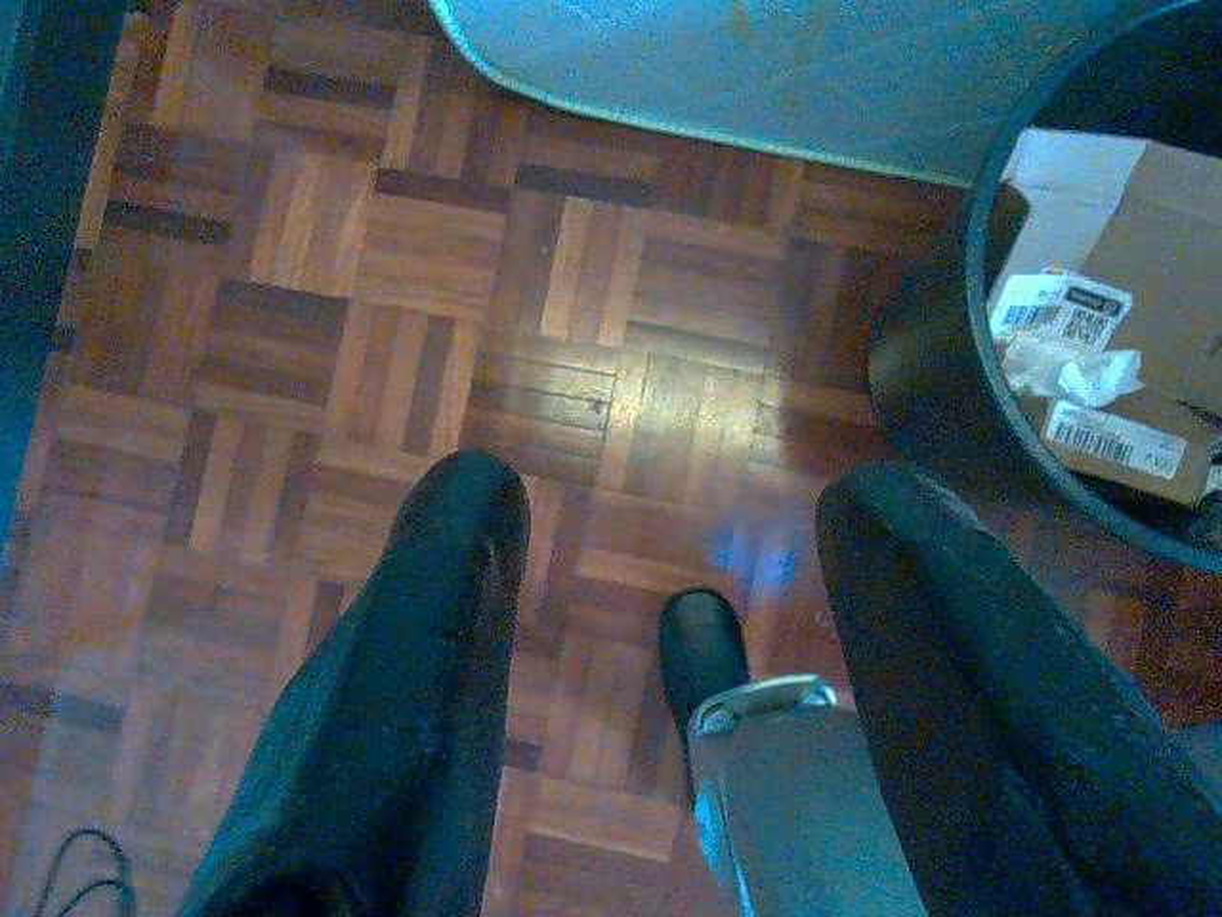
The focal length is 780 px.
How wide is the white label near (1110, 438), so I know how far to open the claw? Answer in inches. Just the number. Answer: 1.1
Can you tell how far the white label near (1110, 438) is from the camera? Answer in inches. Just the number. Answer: 18.8
